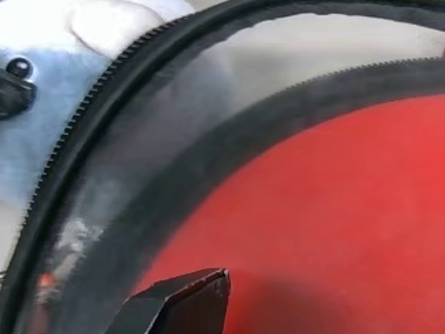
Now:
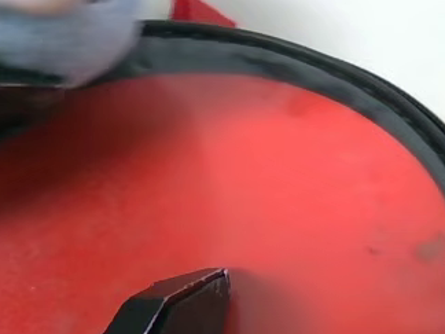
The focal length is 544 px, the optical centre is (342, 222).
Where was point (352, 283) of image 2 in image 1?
out of view
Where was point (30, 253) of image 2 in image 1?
[349, 261]
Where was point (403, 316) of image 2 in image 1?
out of view
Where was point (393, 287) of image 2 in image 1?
out of view
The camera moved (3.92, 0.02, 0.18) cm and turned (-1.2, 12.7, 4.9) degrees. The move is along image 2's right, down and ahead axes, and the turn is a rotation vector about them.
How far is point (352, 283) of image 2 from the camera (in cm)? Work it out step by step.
In image 1: out of view, so can't triangulate
Estimated depth ~ 10.6 cm
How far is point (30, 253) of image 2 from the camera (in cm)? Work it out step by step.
In image 1: (349, 261)
Lens distortion: small
Without the rotation = (349, 261) rotated by (1.2, -12.7, -4.9) degrees = (230, 255)
Parallax in x = 230 - 30 = 200 px
Pixels from centre = 230 - 342 = -112 px
Depth = (focal length * move right - pixels from centre * move ahead) / parallax = (544 * 3.92 - (-112) * 0.18) / 200 = (2132.48 - (-20.16)) / 200 = 2152.64 / 200 = 10.8 cm
